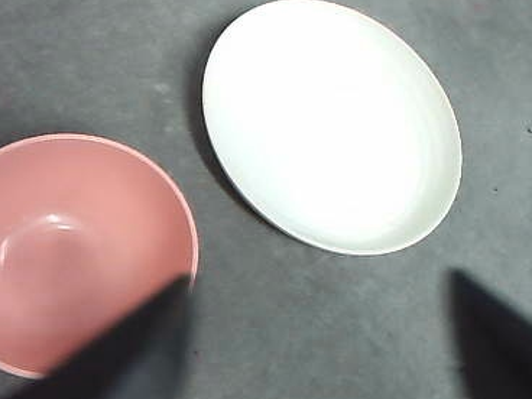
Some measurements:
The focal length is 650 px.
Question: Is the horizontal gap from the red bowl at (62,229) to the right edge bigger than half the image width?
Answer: Yes

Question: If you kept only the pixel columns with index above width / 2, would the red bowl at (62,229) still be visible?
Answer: No

